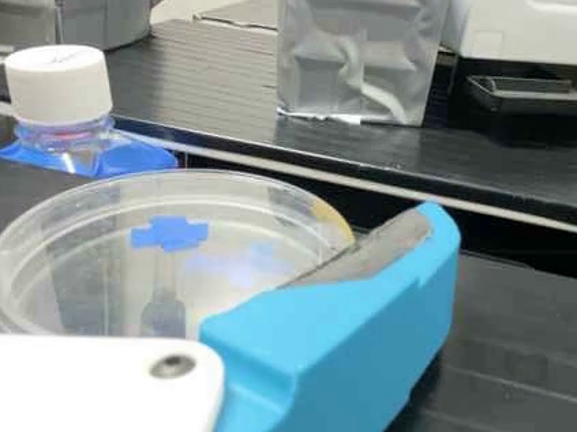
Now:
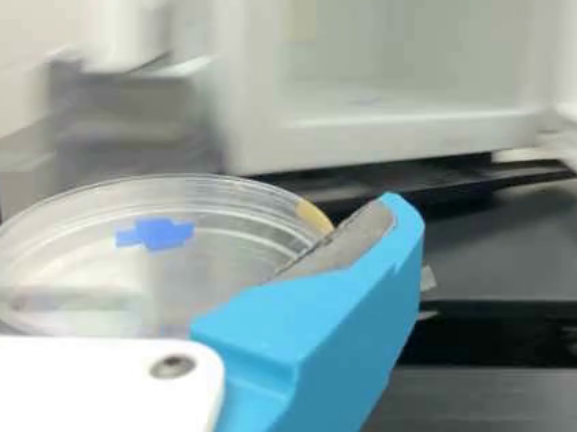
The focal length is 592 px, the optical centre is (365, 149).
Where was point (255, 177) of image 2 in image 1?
[484, 62]
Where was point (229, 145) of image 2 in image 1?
[468, 23]
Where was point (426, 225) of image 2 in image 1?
out of view
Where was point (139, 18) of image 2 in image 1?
out of view
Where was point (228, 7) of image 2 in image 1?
out of view
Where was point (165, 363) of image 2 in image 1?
on the gripper
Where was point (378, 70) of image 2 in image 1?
out of view
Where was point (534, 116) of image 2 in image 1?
out of view
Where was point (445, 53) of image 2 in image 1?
out of view
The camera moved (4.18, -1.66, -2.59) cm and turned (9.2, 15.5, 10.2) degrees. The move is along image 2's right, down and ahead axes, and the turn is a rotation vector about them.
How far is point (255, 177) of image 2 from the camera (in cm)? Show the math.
Match in image 1: (484, 62)
Lens distortion: small
Without the rotation = (484, 62) rotated by (-9.2, -15.5, -10.2) degrees = (314, 153)
Shift in x = 314 - 255 = 59 px
Pixels from centre = 314 - 365 = -51 px
Depth = (focal length * move right - pixels from centre * move ahead) / shift = (592 * 4.18 - (-51) * (-2.59)) / 59 = (2474.56 - 132.09) / 59 = 2342.47 / 59 = 39.7 cm
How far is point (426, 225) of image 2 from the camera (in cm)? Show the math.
Match in image 1: out of view, so can't triangulate
Depth: about 42.4 cm
